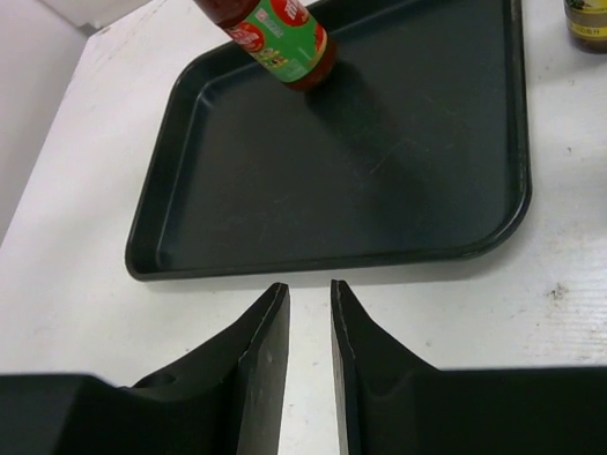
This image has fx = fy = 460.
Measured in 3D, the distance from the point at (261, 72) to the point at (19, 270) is 0.42 meters.
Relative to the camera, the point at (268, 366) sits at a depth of 0.09 meters.
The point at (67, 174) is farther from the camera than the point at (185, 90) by 0.14 meters.
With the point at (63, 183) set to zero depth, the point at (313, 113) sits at -0.25 meters.
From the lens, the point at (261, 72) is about 0.44 meters away.
